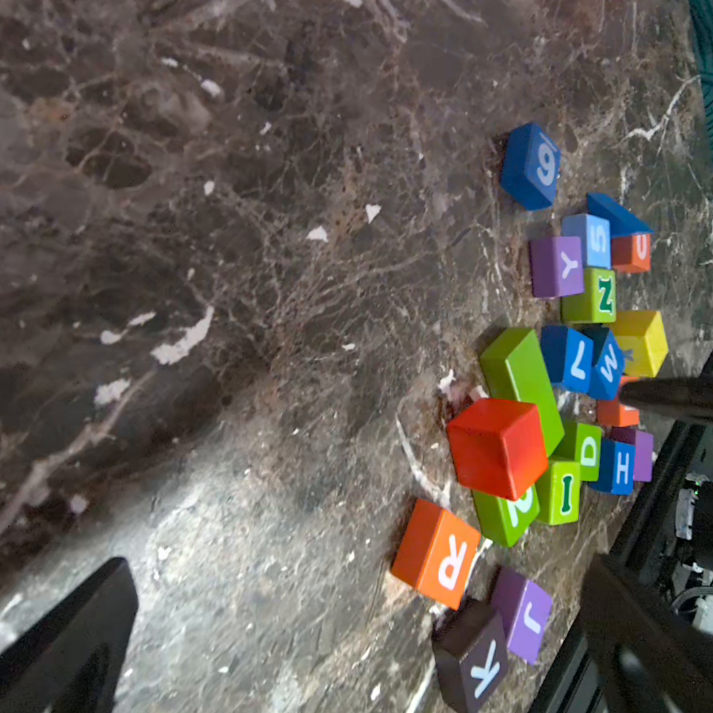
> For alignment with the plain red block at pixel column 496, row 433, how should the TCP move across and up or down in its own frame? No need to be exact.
6 centimetres right / 3 centimetres down
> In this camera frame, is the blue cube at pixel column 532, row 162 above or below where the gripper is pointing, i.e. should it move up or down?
up
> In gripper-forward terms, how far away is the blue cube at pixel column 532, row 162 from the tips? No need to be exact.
17 centimetres
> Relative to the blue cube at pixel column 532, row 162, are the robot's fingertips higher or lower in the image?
lower
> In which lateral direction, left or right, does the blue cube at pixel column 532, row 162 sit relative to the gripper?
right
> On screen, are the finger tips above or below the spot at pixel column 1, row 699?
above
